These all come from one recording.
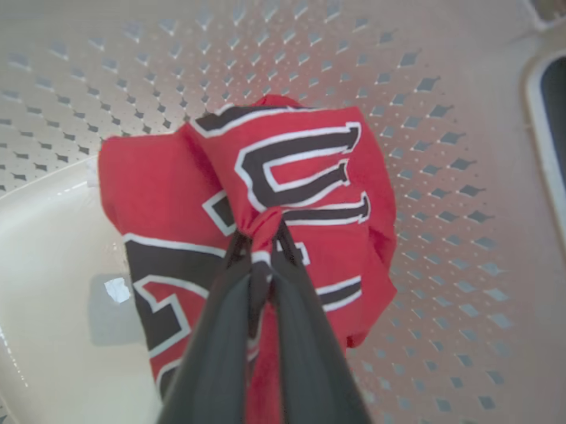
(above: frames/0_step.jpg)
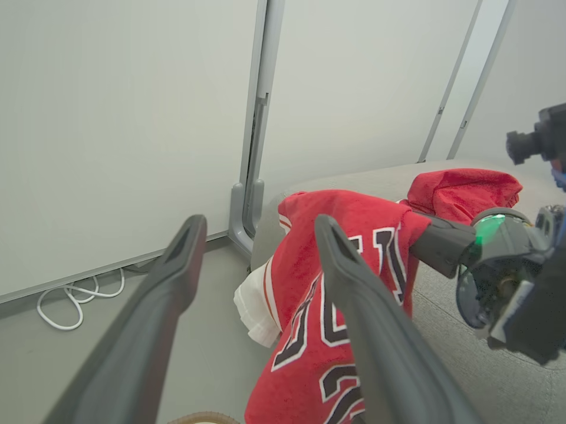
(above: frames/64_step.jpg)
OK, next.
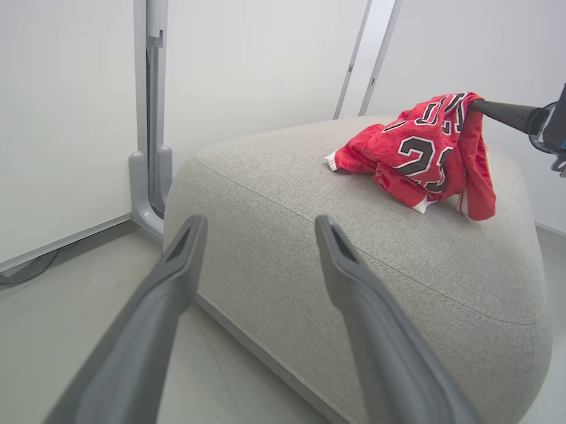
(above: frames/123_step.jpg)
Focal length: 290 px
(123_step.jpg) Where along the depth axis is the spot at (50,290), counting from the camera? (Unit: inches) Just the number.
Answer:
22.5
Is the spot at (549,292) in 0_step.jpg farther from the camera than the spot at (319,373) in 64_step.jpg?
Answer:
no
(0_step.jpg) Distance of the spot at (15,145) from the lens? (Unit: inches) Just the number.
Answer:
4.7
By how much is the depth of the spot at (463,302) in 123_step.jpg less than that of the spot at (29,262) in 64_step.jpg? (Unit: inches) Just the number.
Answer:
11.7
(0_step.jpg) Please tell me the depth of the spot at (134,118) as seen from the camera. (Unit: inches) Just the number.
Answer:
5.6
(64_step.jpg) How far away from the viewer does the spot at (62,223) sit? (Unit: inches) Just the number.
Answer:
23.2
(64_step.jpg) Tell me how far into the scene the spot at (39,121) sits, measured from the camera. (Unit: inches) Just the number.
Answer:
19.1
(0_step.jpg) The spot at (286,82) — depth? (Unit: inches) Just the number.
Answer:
6.0
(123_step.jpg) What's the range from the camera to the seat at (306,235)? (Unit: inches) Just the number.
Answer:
13.7
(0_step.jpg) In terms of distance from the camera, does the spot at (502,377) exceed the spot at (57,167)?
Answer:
no
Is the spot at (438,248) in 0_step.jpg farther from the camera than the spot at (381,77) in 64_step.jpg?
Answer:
no
